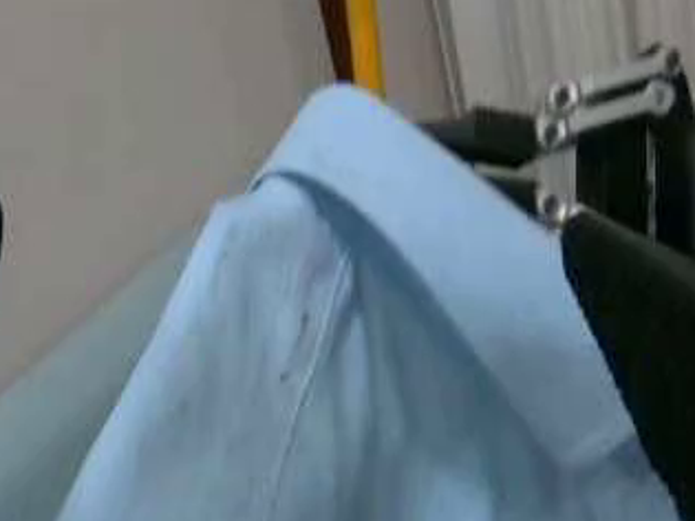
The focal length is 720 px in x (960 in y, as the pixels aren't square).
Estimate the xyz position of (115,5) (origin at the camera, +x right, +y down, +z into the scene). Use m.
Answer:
(-0.287, -0.237, 0.844)

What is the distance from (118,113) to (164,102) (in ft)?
0.25

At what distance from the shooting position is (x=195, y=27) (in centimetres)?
95.0

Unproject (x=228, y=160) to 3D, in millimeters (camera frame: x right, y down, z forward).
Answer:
(-172, -108, 1004)

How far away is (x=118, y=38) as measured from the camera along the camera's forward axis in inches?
33.35

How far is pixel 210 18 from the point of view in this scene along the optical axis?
973 mm

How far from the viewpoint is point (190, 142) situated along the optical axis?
0.94 metres

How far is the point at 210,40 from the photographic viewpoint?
38.31 inches

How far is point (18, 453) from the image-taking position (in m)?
0.62

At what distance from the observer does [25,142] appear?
2.461ft

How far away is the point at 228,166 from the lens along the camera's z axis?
39.52 inches

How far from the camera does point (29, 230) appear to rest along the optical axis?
75.6 cm

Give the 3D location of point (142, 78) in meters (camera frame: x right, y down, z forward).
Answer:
(-0.263, -0.175, 0.879)
